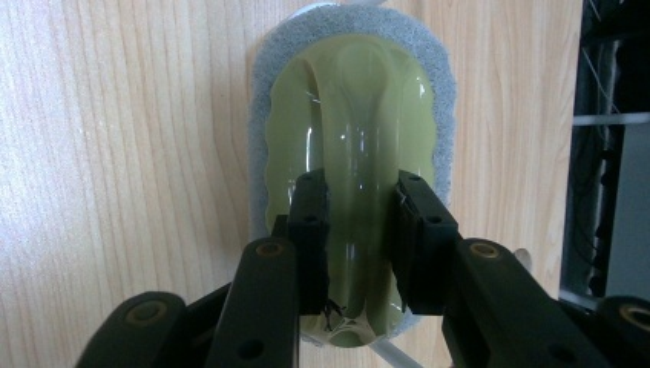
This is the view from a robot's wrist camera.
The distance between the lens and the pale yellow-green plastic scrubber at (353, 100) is 9.1 cm.
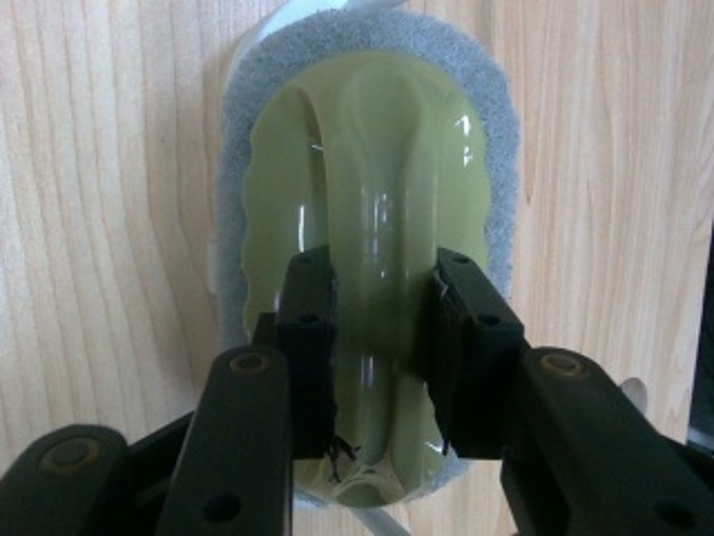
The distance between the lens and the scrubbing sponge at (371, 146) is 9.2 cm.
